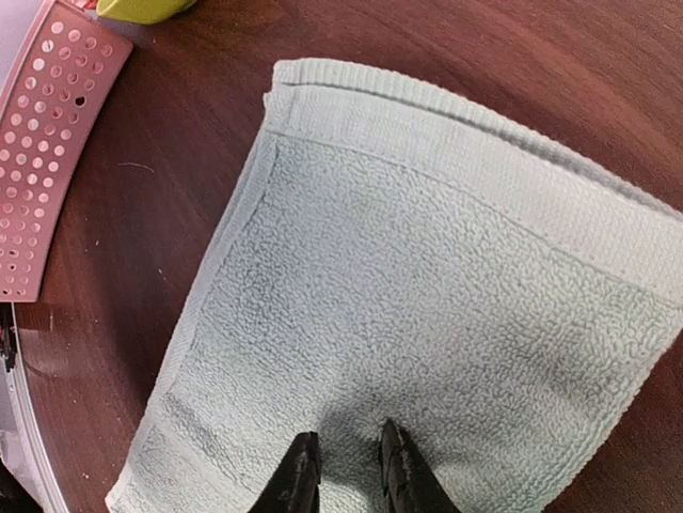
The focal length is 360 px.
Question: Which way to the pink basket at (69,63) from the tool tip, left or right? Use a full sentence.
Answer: For alignment with the pink basket at (69,63), the direction of travel is left.

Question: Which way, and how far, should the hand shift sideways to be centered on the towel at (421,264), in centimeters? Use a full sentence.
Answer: Relative to the jaws, the side-to-side position of the towel at (421,264) is 1.7 cm right.

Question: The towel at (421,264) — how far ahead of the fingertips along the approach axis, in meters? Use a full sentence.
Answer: The forward offset of the towel at (421,264) from the gripper's fingertips along the approach axis is 0.021 m.

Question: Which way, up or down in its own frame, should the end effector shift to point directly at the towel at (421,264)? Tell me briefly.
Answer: Shift up.

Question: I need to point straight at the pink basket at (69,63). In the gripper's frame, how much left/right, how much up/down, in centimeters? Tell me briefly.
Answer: The gripper should go 21.1 cm left and 14.2 cm up.

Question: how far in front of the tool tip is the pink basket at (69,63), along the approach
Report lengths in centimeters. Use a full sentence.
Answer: Measured along the approach axis, the fingertips are short of the pink basket at (69,63) by 16.9 cm.

